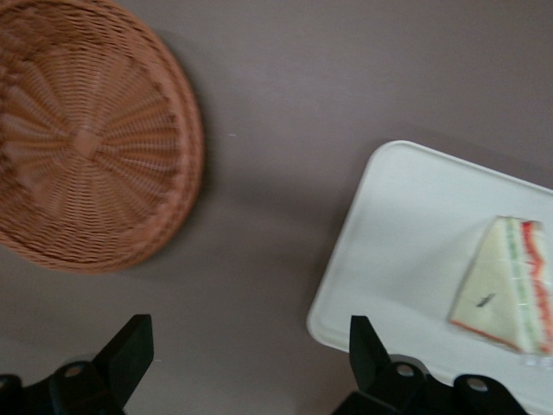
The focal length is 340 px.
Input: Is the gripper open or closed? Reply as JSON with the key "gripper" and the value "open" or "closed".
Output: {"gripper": "open"}
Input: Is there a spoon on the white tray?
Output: No, there is no spoon on the white tray.
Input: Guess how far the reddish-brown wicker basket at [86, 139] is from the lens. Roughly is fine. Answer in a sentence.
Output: It's 386 millimeters away.
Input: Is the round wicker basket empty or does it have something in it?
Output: The wicker basket is empty.
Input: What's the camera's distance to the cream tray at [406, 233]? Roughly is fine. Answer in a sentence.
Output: The camera is 390 millimeters from the cream tray at [406, 233].
